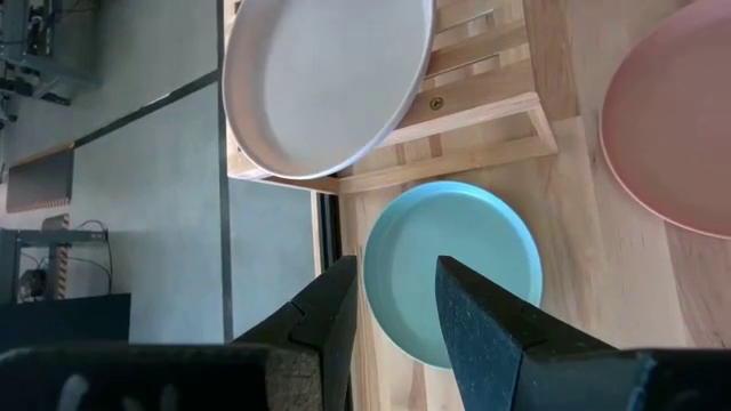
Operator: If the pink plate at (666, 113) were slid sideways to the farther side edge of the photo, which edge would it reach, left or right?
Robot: left
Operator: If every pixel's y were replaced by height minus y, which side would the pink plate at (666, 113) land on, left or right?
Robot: right
